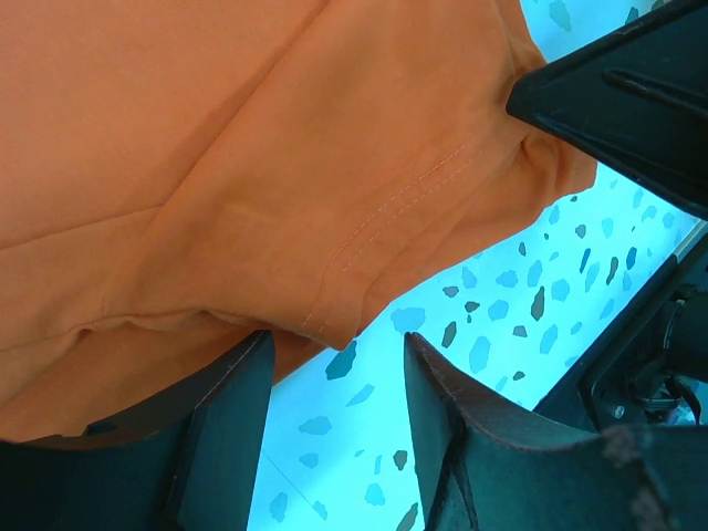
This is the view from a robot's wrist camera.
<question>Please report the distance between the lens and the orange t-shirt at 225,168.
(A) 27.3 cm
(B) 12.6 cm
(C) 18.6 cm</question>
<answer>(B)</answer>
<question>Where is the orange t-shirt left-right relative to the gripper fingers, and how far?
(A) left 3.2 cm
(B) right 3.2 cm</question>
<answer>(A)</answer>
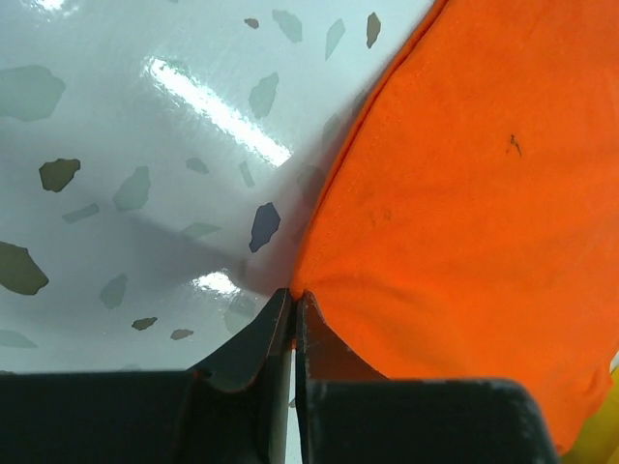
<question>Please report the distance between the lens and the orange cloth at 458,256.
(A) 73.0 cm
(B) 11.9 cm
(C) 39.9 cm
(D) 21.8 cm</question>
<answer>(D)</answer>
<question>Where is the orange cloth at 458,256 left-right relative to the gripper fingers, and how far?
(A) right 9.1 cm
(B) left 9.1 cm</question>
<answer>(A)</answer>
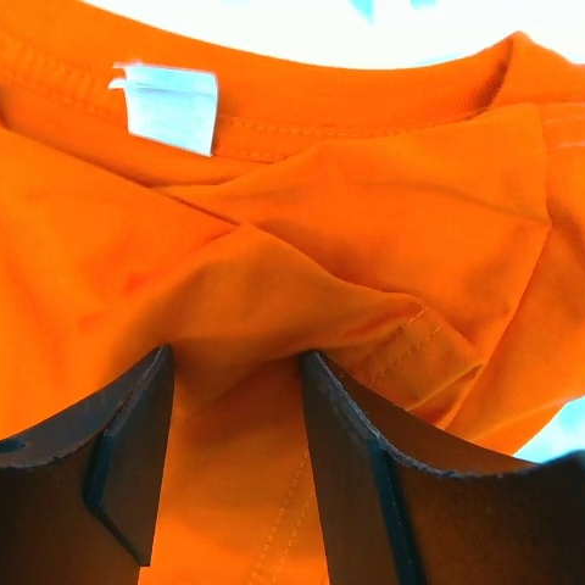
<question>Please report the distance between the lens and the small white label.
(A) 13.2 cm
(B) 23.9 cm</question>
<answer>(A)</answer>
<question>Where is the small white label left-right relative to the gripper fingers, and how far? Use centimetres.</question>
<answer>Left 1.7 cm.</answer>
